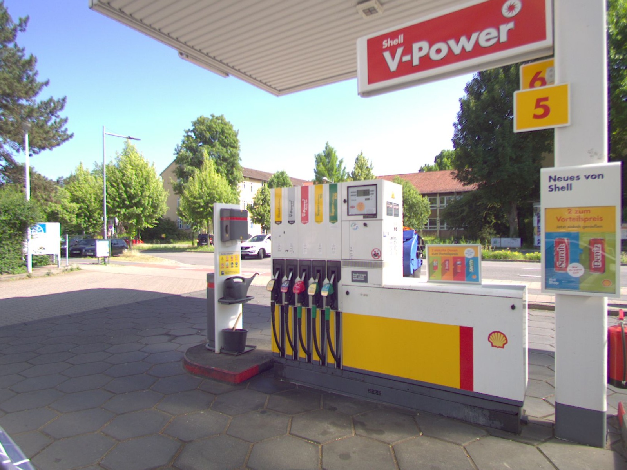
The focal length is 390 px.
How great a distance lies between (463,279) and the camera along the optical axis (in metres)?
3.31

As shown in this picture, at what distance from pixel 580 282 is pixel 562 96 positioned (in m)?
1.25

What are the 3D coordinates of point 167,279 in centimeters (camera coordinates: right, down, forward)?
(-504, 150, 1328)

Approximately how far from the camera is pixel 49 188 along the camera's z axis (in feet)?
71.6

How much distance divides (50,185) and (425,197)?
58.2 meters

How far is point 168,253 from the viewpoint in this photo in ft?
119

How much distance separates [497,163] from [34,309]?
35414mm

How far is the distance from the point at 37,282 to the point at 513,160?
37.5m

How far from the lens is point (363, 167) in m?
36.2

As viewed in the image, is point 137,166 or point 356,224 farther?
point 137,166

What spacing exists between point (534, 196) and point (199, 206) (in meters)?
34.2

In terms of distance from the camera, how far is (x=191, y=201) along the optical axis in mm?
33761

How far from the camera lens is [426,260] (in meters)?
3.33

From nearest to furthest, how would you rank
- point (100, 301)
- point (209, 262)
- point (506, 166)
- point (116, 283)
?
point (100, 301) < point (116, 283) < point (209, 262) < point (506, 166)

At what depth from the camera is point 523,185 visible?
36.8m

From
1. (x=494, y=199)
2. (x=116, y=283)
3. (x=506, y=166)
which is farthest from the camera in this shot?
(x=494, y=199)

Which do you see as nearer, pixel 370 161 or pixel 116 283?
pixel 116 283

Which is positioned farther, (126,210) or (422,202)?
(422,202)

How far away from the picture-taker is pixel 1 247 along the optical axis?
1373cm

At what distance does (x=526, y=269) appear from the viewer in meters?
19.4

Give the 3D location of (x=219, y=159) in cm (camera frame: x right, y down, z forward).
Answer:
(-1483, -1149, 6091)

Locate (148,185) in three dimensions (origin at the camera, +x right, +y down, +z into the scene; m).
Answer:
(-12.50, -3.69, 29.20)

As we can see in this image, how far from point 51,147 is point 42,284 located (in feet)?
35.7
